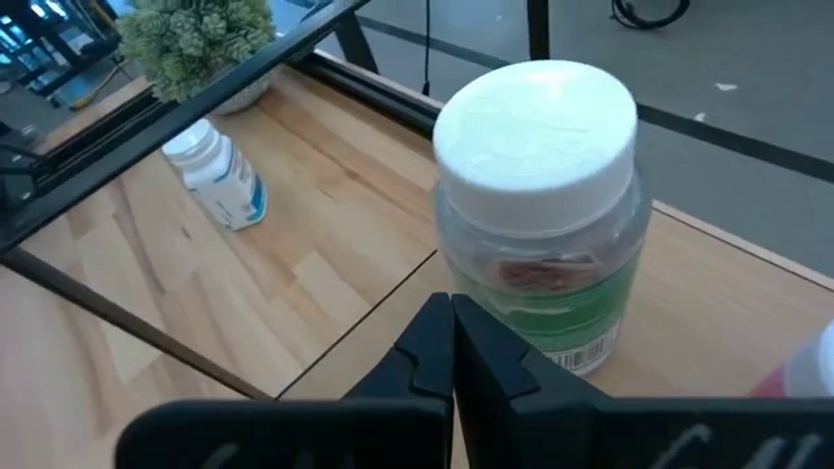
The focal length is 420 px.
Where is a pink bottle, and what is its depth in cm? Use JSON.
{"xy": [800, 378], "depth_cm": 10.3}
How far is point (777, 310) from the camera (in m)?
0.17
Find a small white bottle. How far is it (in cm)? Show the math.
Position in the image: (222, 180)
Endpoints: (195, 196), (242, 157)
Size in the image = √((242 - 195)² + (196 - 157)²) = 61 px
True size ≈ 4.6 cm
Depth = focal length · true size / size in the image = 420 · 4.6 / 61 = 31.7 cm
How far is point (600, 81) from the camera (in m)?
0.10
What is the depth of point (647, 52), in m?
1.58
